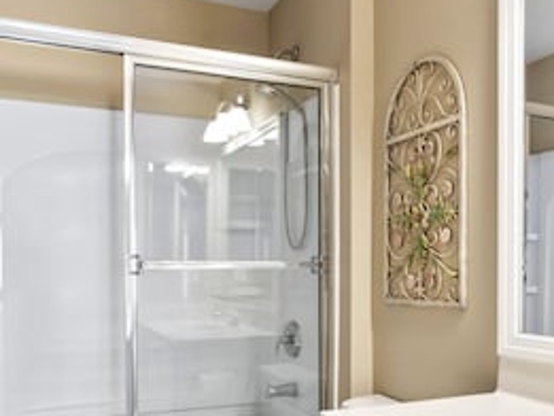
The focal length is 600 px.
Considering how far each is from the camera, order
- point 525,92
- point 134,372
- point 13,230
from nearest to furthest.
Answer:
point 525,92
point 134,372
point 13,230

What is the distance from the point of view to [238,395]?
2655 millimetres

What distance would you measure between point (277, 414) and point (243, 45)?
1.92 meters

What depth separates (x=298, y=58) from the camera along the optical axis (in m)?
2.98

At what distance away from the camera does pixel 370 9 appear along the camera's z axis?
8.08 feet

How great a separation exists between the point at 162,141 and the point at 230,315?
797 mm

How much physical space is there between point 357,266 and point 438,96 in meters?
0.72

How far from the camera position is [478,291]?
1760 millimetres

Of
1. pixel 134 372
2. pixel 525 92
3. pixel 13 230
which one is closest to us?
pixel 525 92

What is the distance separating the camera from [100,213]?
120 inches

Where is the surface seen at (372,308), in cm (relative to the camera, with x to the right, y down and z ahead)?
(39, 41, 233)

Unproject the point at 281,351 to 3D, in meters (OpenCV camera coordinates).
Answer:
(0.03, 0.65, 2.66)

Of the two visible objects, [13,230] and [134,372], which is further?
[13,230]

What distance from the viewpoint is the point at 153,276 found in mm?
2531

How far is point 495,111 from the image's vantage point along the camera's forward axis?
1738 mm

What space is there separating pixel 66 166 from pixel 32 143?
174mm

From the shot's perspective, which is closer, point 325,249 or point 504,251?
point 504,251

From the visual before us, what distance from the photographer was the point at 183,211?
266 centimetres

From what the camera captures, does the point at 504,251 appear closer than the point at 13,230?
Yes

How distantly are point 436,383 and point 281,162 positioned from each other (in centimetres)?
123

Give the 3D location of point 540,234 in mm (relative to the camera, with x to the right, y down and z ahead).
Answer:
(705, 73, 1545)

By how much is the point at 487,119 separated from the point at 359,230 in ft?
2.42

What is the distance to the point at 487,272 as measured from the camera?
173 cm
